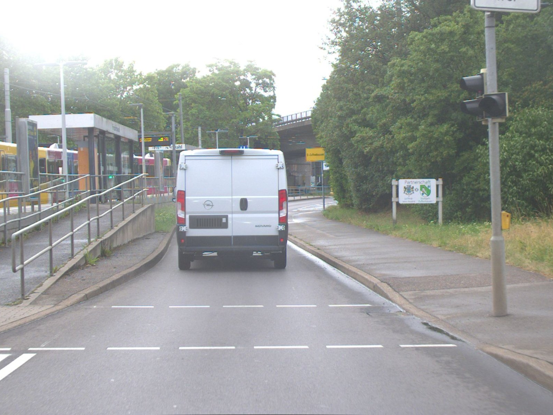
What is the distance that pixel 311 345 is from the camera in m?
11.1

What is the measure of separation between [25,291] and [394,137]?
20162 mm

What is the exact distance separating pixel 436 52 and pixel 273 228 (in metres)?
14.8

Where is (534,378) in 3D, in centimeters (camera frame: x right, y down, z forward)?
(198, 130, 913)

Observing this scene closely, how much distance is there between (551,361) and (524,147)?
2087cm

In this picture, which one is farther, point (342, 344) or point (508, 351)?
point (342, 344)

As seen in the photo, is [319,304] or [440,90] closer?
[319,304]

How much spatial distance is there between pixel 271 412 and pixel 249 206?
1292 cm

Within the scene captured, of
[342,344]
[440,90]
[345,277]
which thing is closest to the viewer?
[342,344]

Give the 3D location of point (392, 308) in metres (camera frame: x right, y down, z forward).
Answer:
(1.44, 1.25, 14.72)

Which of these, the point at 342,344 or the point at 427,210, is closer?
the point at 342,344

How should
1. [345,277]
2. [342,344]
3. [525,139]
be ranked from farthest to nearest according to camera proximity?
[525,139], [345,277], [342,344]

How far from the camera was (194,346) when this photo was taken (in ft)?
36.2

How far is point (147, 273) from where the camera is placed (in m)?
19.9

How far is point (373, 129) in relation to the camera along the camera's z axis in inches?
1377

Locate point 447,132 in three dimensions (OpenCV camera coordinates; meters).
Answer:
(4.62, -2.01, 32.08)

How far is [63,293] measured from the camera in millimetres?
15669

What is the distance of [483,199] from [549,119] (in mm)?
3723

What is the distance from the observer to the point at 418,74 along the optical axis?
33876 millimetres

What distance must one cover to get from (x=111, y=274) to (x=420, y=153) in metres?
16.8

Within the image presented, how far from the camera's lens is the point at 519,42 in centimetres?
3291

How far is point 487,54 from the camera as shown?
105 ft

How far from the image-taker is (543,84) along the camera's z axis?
1219 inches
